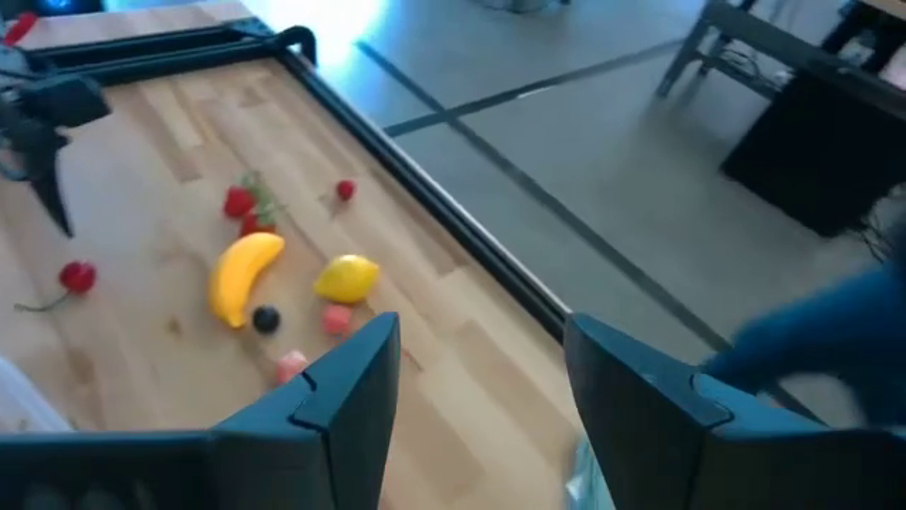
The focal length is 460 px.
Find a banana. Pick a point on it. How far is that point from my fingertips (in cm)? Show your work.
Where the fingertips would meet: pixel (496, 331), depth: about 10.9 cm
Banana: pixel (252, 252), depth: about 41.5 cm
Ahead = object depth - fingertip depth = 41.5 - 10.9 = 30.6 cm
Right of the fingertips: about -18.9 cm
Down from the fingertips: about -1.8 cm
Total distance = sqrt(ahead^2 + right^2 + down^2) = sqrt(30.6^2 + (-18.9)^2 + (-1.8)^2) = 36.0 cm
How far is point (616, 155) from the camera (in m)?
2.31
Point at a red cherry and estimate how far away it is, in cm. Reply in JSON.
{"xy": [77, 274], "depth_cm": 37.7}
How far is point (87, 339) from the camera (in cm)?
36.4
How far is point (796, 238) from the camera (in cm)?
217.8
